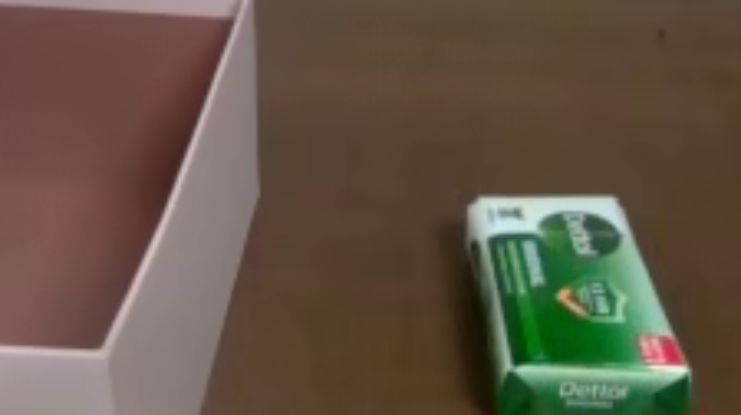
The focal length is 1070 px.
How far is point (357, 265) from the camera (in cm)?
39.1
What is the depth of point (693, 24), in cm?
57.9
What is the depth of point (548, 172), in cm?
44.7
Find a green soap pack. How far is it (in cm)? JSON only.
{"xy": [587, 354], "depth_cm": 31.5}
